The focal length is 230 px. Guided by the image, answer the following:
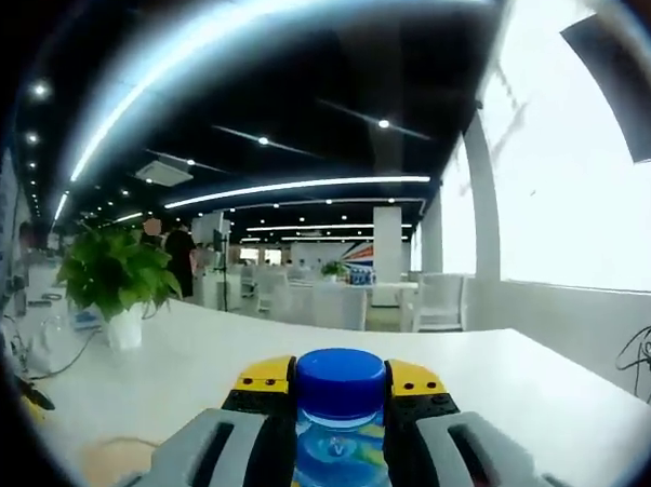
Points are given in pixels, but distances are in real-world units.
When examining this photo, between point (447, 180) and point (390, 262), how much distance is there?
2102 mm

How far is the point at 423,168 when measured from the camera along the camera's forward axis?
12.033ft

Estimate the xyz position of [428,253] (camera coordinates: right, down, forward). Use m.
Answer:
(2.315, 0.212, 4.781)

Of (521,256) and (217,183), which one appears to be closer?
(521,256)

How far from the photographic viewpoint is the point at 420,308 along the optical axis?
1.836 meters

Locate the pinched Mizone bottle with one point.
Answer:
(339, 437)

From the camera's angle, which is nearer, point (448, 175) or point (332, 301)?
point (332, 301)

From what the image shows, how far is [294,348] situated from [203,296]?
357.3 centimetres

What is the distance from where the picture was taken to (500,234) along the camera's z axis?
1602mm

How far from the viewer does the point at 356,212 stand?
5.102 metres

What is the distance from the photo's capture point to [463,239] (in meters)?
2.701

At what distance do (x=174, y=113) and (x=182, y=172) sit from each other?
1.251 m

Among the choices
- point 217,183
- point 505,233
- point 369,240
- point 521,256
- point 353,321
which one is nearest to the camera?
point 353,321

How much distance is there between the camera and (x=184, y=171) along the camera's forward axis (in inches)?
127.26

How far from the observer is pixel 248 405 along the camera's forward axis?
62 millimetres

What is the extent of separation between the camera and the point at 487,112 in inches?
61.79

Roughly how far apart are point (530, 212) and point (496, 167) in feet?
2.343

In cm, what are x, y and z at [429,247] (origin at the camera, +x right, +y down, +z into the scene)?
(234.3, 9.0, 478.3)
